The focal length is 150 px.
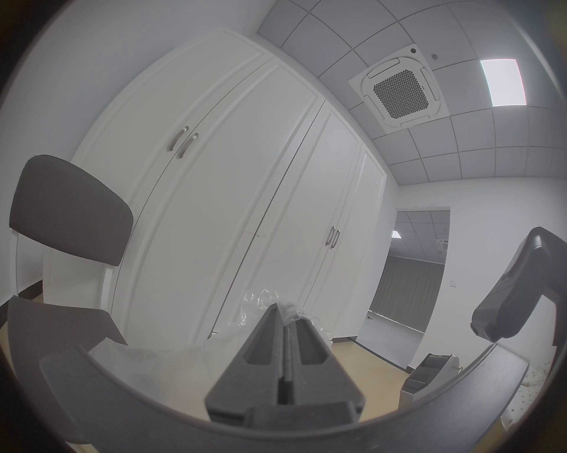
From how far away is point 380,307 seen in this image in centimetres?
499.2

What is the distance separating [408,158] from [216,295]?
2.906 m

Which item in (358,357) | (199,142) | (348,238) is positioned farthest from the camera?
(358,357)

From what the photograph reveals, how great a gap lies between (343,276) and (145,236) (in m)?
0.977

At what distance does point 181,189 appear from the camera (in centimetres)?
45.1

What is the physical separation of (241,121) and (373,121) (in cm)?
207.4

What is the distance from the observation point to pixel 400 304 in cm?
473.2

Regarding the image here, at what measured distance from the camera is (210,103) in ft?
1.526

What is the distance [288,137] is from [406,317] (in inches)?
280.82

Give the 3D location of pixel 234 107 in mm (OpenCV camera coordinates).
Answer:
(-201, -491, 512)

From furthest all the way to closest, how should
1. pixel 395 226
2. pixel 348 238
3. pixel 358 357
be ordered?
pixel 395 226 > pixel 358 357 > pixel 348 238

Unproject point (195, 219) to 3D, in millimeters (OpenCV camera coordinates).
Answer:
(-301, -26, 480)

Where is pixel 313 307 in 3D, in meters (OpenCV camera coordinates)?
(0.164, 0.438, 0.765)

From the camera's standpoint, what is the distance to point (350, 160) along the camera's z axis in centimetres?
85.5

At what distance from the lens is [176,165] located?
1.425 ft

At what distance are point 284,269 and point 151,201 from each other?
0.574m

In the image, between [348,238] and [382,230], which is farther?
[382,230]

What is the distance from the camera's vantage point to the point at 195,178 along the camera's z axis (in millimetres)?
471

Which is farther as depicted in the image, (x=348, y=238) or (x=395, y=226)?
(x=395, y=226)

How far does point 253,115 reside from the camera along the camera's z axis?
1.820ft

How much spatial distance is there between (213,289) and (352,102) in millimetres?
2423

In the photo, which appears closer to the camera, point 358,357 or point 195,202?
point 195,202

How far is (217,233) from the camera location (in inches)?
20.47
